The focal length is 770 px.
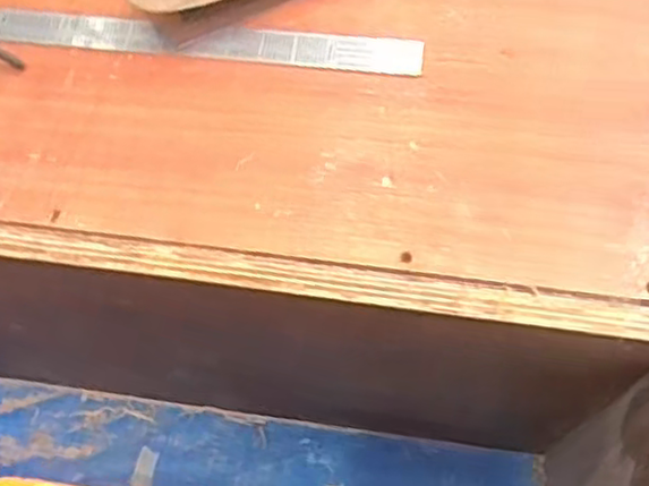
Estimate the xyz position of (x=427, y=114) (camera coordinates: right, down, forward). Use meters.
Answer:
(0.066, -0.082, 0.492)

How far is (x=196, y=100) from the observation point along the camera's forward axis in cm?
50.5

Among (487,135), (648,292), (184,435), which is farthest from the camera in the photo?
(184,435)

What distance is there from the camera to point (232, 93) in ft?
1.658

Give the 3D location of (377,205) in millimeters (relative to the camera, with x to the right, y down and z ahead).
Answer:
(32, -23, 466)

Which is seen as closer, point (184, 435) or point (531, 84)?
point (531, 84)

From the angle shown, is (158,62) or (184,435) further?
(184,435)

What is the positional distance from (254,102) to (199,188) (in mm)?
72

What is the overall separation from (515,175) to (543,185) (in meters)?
0.017

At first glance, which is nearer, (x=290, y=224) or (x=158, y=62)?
(x=290, y=224)

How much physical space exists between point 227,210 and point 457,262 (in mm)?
142

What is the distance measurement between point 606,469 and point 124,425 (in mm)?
446

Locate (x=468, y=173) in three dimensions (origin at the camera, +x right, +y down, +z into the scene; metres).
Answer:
(0.089, -0.043, 0.472)

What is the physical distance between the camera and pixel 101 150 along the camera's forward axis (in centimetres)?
48.7

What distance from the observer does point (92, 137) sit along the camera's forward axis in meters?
0.494

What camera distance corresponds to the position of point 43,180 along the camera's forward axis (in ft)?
1.567

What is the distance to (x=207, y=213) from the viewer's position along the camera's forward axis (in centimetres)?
46.7

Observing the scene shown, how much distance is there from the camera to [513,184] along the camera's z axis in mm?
468

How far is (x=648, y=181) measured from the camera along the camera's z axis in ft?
1.523

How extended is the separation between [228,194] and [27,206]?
0.122m

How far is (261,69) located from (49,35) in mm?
147

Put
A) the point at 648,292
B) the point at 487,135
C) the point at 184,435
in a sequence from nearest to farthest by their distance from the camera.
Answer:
the point at 648,292 → the point at 487,135 → the point at 184,435

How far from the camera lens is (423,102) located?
497 mm
